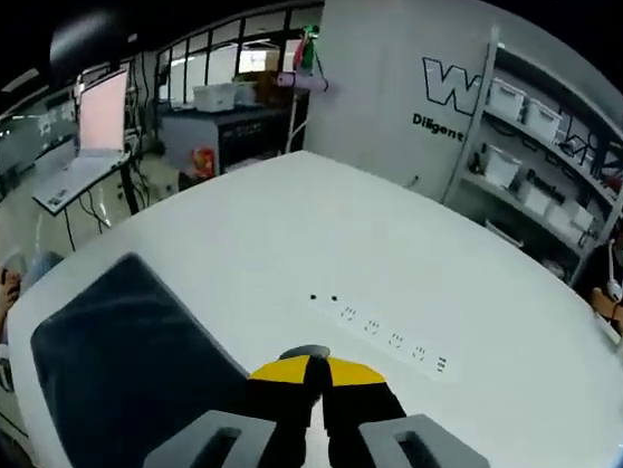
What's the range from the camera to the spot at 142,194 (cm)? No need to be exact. 197
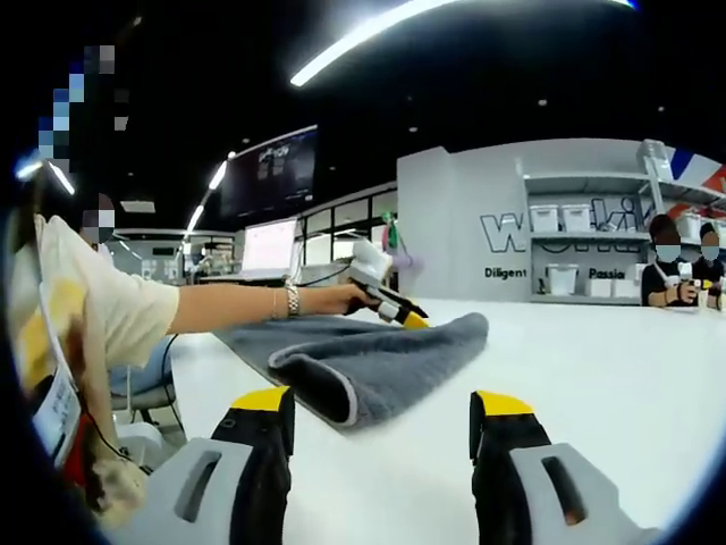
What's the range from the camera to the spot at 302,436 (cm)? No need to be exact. 15
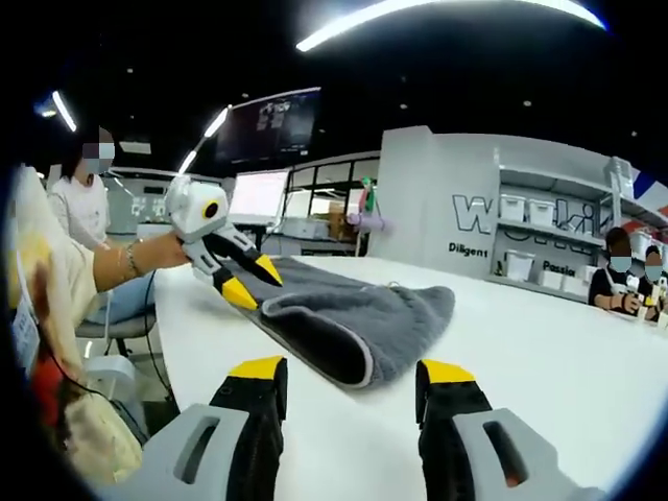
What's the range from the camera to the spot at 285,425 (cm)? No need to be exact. 10
